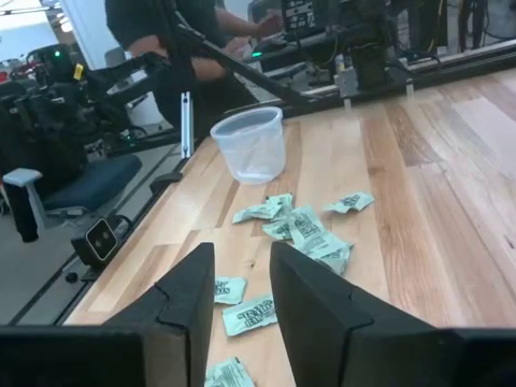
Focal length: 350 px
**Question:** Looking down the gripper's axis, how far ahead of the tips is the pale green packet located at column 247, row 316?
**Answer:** 143mm

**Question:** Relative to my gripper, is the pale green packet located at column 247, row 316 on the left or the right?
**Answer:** Right

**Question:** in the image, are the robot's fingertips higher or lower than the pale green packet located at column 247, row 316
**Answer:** Higher

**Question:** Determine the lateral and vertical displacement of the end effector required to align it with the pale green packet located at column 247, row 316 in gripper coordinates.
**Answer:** Right by 21mm, down by 142mm

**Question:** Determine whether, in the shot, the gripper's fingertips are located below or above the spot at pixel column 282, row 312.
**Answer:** Above

